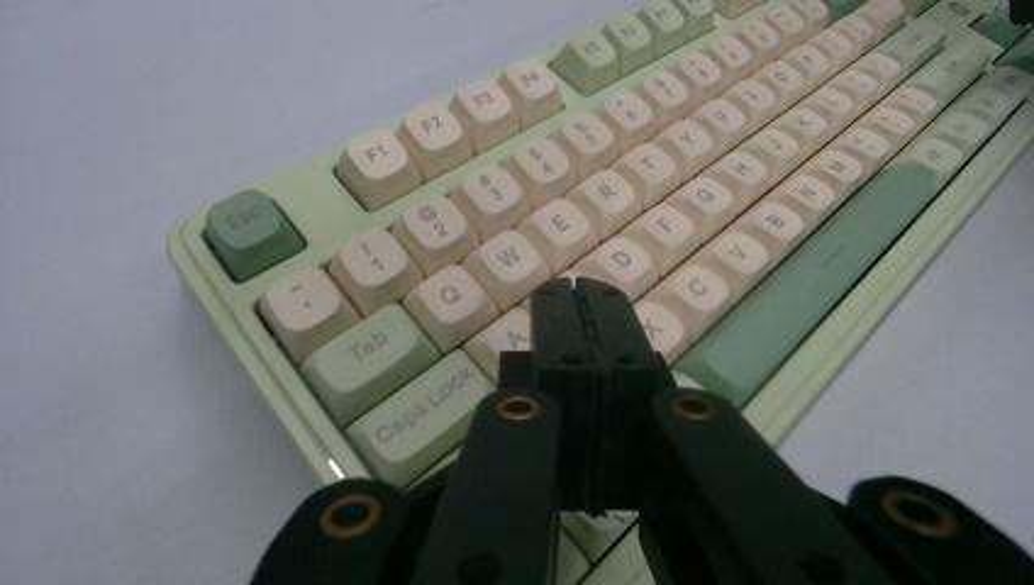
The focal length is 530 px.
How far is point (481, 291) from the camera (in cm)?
13.2
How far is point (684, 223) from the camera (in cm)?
15.0
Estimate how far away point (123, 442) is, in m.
0.135
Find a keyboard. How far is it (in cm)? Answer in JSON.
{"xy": [735, 157], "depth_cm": 16.8}
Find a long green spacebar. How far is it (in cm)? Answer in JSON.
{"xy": [737, 354], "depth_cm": 13.1}
